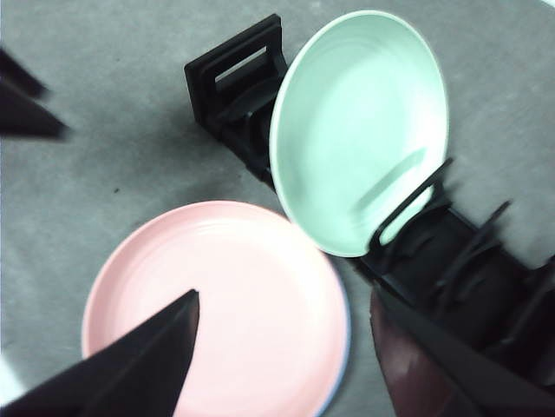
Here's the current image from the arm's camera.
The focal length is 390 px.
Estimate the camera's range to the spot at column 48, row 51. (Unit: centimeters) 46.5 cm
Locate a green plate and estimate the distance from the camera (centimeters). column 360, row 131, 35.0 cm
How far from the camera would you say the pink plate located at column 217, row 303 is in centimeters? 34.0 cm
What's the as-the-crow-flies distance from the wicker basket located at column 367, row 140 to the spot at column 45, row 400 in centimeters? I can't see the wicker basket here.
